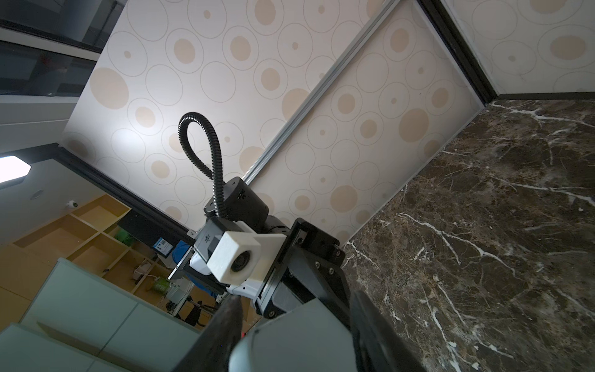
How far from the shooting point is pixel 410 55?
64.8 centimetres

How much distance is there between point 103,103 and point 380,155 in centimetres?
89.9

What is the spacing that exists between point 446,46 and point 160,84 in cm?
87.4

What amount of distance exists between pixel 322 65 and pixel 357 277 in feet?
2.027

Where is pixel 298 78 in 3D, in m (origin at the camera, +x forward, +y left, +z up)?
(0.647, -0.002, 0.307)

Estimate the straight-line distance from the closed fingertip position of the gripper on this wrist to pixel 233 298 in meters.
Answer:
0.027

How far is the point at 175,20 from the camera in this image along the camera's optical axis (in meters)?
0.577

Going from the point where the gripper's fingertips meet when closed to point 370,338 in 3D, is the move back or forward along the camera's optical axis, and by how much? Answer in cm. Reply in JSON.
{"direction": "back", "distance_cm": 2.5}

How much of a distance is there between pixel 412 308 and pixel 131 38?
0.973m

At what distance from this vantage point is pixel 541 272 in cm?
34.5

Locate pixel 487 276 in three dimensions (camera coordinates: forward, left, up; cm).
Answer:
(39.6, -36.2, -16.6)

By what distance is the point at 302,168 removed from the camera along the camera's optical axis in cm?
73.9

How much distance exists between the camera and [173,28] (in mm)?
582

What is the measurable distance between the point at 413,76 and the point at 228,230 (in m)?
0.748

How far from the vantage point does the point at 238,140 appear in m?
0.693

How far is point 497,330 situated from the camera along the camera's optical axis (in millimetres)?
344

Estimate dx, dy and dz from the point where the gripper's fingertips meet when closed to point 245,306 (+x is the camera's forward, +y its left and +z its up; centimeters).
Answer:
(91.4, 24.9, -50.7)

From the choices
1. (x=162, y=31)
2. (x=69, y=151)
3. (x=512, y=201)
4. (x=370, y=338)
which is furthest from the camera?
(x=69, y=151)

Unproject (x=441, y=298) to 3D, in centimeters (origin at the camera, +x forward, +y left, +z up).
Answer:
(43.2, -30.0, -22.3)

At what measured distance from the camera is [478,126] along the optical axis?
622 mm

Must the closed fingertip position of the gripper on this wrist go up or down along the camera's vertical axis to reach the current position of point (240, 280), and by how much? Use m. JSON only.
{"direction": "down", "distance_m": 0.025}

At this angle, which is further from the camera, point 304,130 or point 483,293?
point 304,130

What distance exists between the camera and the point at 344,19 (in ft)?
1.993

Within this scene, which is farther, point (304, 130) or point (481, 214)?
point (304, 130)

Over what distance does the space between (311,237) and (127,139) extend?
72.9cm

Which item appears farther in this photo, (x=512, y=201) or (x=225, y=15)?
(x=225, y=15)

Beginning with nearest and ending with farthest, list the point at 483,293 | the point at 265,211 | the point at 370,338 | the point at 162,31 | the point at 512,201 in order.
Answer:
1. the point at 370,338
2. the point at 265,211
3. the point at 483,293
4. the point at 512,201
5. the point at 162,31
